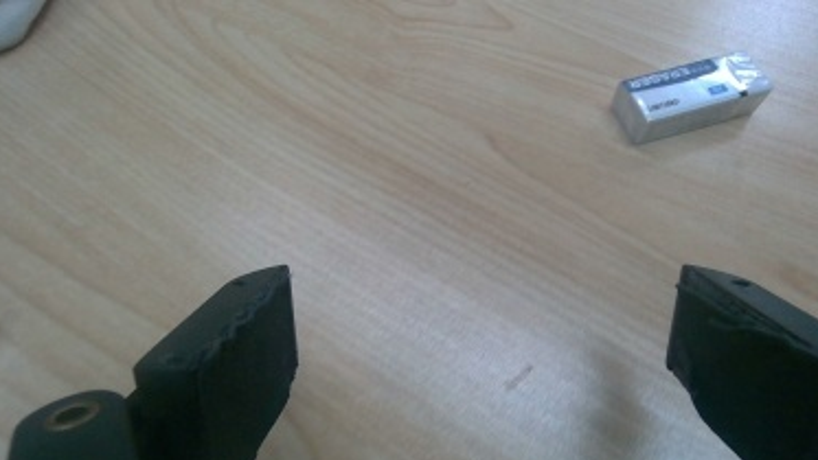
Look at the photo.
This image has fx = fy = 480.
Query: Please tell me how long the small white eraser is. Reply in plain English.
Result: It measures roughly 4.5 cm.
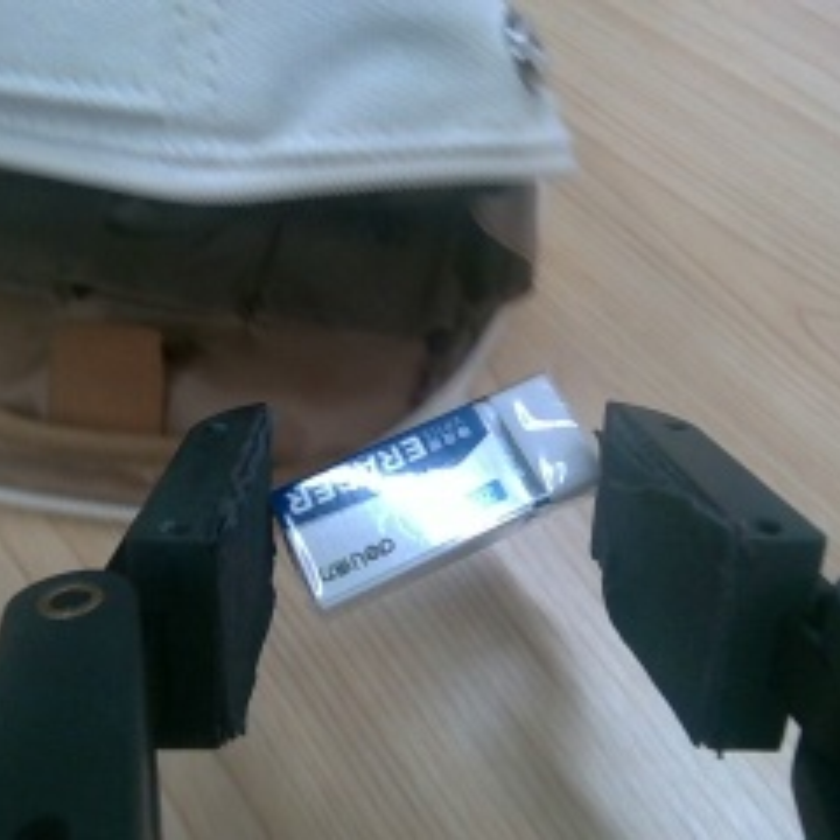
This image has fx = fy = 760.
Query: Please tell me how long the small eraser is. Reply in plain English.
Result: It measures roughly 3.8 cm.
